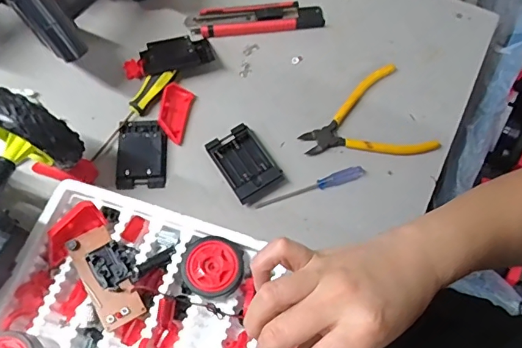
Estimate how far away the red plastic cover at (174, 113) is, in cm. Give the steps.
Edges: (184, 88), (169, 139)
True size across the view ≈ 6.1 cm
Apparent size = sqrt((184 - 169)^2 + (139 - 88)^2) = 53 px
Focal length ≈ 470 px
Distance from the camera = focal length * true size / apparent size = 470 * 6.1 / 53 = 54.1 cm
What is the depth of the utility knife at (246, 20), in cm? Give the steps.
Edges: (186, 25), (322, 13)
True size across the view ≈ 16.8 cm
Apparent size = sqrt((322 - 186)^2 + (25 - 13)^2) = 137 px
Distance from the camera = focal length * true size / apparent size = 470 * 16.8 / 137 = 57.6 cm
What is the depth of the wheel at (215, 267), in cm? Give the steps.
Edges: (180, 267), (244, 267)
True size across the view ≈ 6.1 cm
Apparent size = 244 - 180 = 64 px
Distance from the camera = focal length * true size / apparent size = 470 * 6.1 / 64 = 44.8 cm
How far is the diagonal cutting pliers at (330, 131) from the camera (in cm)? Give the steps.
Edges: (300, 140), (433, 140)
True size across the view ≈ 15.1 cm
Apparent size = 433 - 300 = 133 px
Distance from the camera = focal length * true size / apparent size = 470 * 15.1 / 133 = 53.4 cm
